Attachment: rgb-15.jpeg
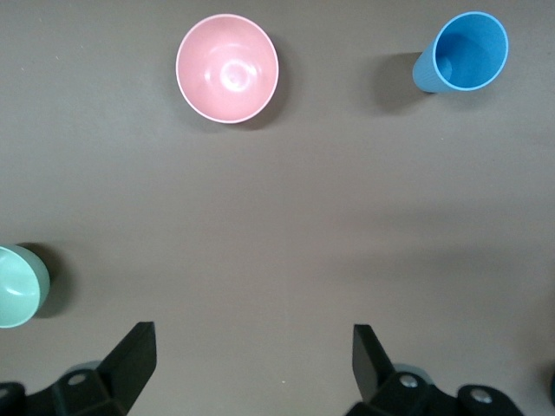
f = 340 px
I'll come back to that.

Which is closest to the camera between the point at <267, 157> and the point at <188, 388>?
the point at <267, 157>
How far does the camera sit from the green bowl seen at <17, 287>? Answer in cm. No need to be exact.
55 cm
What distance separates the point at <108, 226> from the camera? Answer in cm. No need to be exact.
54 cm
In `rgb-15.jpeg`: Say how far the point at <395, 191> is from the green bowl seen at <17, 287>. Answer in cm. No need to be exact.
63 cm
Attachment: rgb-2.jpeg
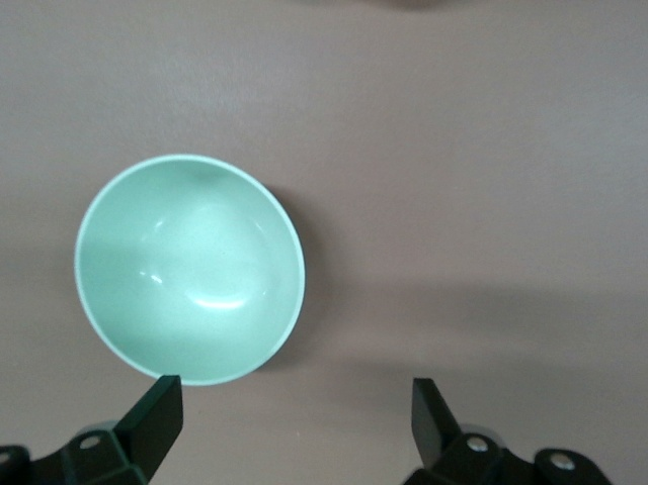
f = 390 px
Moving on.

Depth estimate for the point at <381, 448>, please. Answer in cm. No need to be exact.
28 cm
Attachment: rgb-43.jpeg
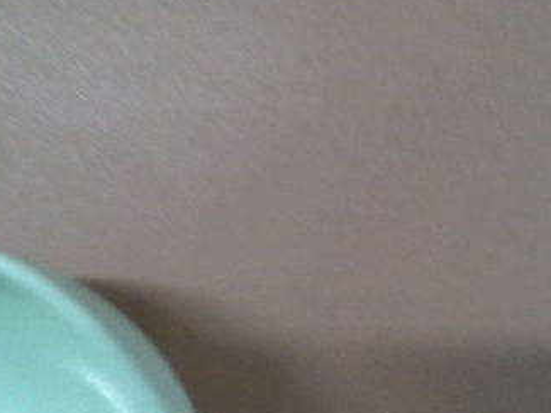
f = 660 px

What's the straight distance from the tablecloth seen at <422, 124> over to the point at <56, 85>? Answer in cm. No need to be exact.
10 cm
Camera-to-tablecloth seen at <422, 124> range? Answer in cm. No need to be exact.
18 cm
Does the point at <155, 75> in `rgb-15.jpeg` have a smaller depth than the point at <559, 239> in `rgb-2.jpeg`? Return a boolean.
false
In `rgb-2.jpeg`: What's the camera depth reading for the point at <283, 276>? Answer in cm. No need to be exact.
25 cm
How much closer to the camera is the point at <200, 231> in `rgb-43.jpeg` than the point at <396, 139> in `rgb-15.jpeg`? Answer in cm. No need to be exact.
31 cm
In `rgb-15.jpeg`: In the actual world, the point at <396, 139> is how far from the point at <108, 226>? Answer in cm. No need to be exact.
47 cm
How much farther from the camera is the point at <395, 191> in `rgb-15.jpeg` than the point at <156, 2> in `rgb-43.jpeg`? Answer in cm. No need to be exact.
32 cm
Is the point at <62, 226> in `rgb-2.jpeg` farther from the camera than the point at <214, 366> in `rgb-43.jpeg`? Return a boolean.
true
